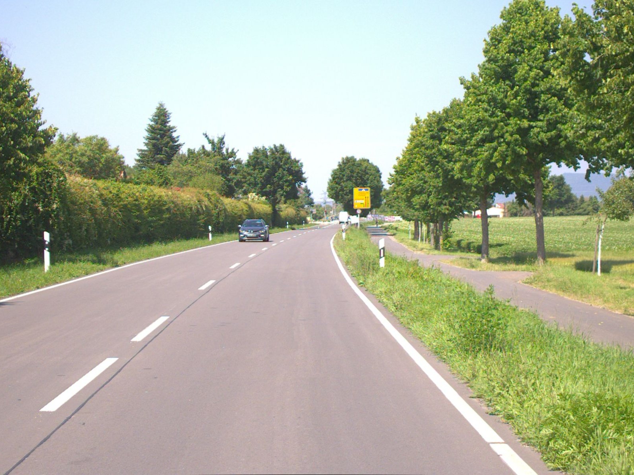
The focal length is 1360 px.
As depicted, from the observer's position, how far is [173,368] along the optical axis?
1380cm

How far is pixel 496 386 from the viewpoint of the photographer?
38.2 ft

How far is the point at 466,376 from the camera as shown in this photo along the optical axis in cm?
1303

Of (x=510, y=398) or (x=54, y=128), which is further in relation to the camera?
(x=54, y=128)

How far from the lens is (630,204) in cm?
4780

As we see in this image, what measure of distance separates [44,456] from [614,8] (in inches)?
741

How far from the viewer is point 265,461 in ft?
28.5

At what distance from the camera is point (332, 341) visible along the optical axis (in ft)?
56.0

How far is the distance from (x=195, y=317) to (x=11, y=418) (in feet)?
34.0

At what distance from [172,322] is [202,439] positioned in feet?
34.3

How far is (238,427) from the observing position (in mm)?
9910

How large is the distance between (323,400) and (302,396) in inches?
12.1

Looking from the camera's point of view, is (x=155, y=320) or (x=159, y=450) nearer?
(x=159, y=450)

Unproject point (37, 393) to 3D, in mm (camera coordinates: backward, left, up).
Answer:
(-11872, 2448, -1360)

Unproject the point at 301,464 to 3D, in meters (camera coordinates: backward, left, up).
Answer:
(-8.55, 0.09, -1.42)

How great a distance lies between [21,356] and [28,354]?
20cm

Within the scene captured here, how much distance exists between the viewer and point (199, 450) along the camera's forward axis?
8996 mm

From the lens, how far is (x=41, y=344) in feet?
53.2

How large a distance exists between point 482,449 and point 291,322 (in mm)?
10691

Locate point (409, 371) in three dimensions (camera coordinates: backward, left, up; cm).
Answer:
(-1370, -93, -134)

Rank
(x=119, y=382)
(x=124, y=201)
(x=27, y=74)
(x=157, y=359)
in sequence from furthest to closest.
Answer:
(x=124, y=201) → (x=27, y=74) → (x=157, y=359) → (x=119, y=382)

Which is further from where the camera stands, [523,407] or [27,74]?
[27,74]

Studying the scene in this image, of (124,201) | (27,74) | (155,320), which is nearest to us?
(155,320)
